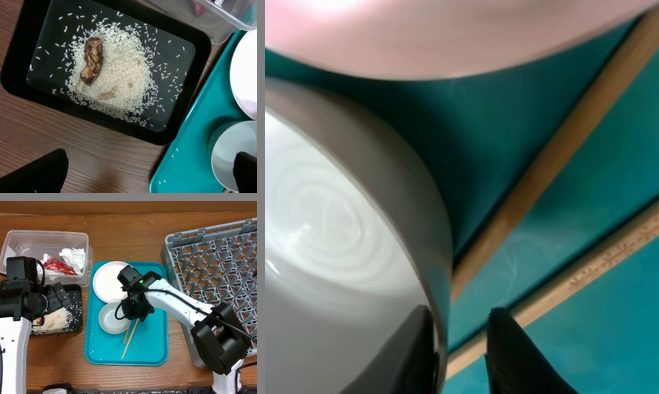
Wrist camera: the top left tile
<question>Please give distance of the black tray near (x=16, y=59) from the brown food scrap near (x=91, y=59). Use mm. Tell me briefly.</question>
<answer>Looks like 109 mm.</answer>
<question>Give me the range from the camera to the brown food scrap near (x=91, y=59). Use mm. Tell me briefly.</question>
<answer>It's roughly 261 mm from the lens.</answer>
<question>So which is further, the black tray near (x=16, y=59) or the tabletop near (x=12, y=144)? Tell me briefly.</question>
<answer>The tabletop, it's more distant.</answer>
<question>how far away is the rice grains near (x=127, y=80) from the camera in this shot
Use mm. Tell me briefly.</question>
<answer>288 mm.</answer>
<question>The brown food scrap near (x=91, y=59) — how long is it? Use mm. Tell me briefly.</question>
<answer>Approximately 73 mm.</answer>
